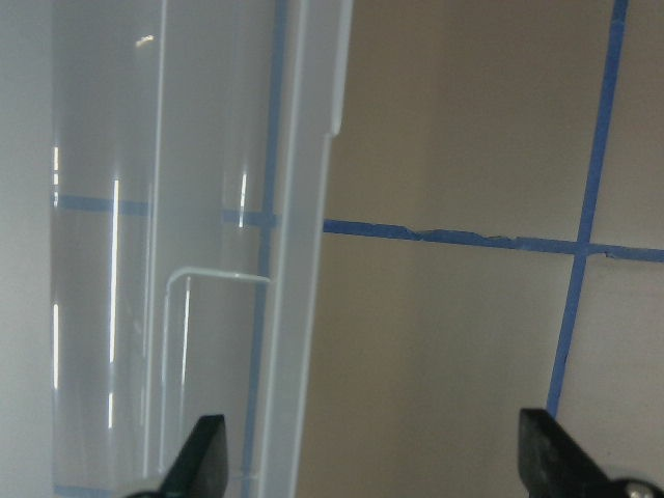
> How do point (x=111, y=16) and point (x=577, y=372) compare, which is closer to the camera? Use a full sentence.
When point (x=111, y=16) and point (x=577, y=372) are compared by distance to the camera, the closer is point (x=111, y=16).
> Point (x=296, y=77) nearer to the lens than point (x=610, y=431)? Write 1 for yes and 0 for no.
1
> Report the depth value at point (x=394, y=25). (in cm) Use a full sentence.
The camera sees point (x=394, y=25) at a depth of 33.2 cm.
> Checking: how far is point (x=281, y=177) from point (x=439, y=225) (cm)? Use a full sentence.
Measured point to point, point (x=281, y=177) and point (x=439, y=225) are 12.2 cm apart.
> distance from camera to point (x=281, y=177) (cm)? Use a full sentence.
The z-distance from the camera to point (x=281, y=177) is 35.0 cm.
